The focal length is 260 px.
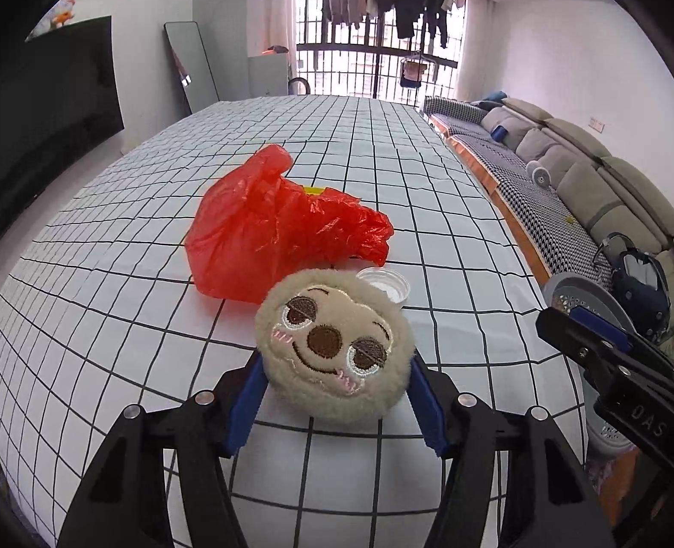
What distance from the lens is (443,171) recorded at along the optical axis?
1.206 feet

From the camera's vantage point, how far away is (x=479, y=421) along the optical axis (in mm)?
62

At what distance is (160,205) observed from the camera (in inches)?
11.05

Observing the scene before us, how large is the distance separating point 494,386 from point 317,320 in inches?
5.25

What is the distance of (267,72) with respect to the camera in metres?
1.674

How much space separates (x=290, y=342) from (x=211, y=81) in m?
2.480

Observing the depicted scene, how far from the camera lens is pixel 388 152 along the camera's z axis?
400 millimetres

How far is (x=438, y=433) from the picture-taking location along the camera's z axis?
6.5 cm

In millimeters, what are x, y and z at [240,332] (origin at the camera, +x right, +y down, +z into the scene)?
(-66, 40, 167)

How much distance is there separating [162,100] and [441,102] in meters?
2.535

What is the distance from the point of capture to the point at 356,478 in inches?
4.23

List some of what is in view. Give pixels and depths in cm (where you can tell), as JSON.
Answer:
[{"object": "crumpled red plastic bag", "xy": [276, 225], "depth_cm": 13.3}, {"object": "checked tablecloth", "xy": [122, 294], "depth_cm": 18.2}, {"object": "white plastic lid", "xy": [389, 286]}]

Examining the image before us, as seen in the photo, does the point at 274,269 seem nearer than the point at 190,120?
Yes

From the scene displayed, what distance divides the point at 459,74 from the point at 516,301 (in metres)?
3.949

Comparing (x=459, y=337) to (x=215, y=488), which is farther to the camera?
(x=459, y=337)

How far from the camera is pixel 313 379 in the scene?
0.094 m

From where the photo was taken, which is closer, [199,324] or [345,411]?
[345,411]

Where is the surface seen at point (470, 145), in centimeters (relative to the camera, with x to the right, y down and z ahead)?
(89.5, -86.7, 144.7)
